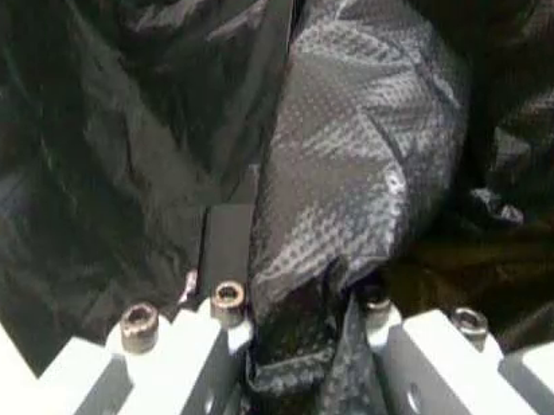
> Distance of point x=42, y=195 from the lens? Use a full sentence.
Point x=42, y=195 sits 0.23 metres from the camera.
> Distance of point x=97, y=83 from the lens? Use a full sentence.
Point x=97, y=83 sits 0.29 metres from the camera.
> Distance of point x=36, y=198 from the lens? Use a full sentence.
Point x=36, y=198 sits 0.23 metres from the camera.
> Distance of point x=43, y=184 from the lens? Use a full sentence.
Point x=43, y=184 sits 0.23 metres from the camera.
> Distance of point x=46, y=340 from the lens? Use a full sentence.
Point x=46, y=340 sits 0.22 metres from the camera.
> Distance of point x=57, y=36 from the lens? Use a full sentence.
Point x=57, y=36 sits 0.26 metres from the camera.
